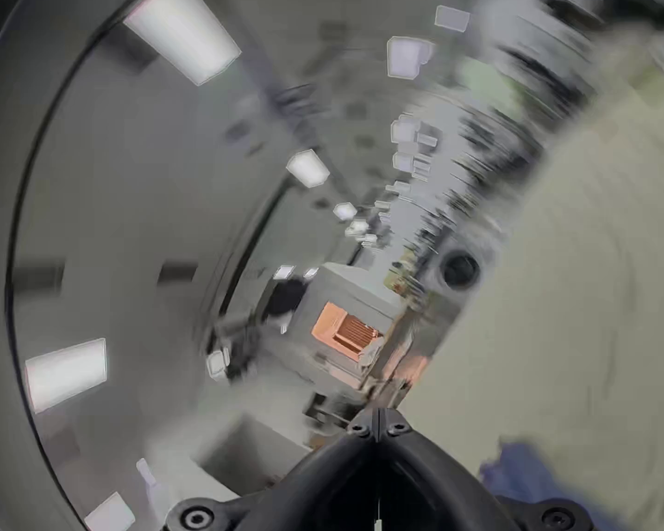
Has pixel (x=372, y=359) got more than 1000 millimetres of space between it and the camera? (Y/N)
Y.

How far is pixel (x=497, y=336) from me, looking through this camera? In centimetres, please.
60.7 centimetres.

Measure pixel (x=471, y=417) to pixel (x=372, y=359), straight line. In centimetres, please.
186.0 centimetres.

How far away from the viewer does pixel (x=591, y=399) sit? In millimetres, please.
198 millimetres.

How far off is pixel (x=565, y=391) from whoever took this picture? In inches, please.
10.2 inches.

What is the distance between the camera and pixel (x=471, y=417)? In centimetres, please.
50.0 centimetres.

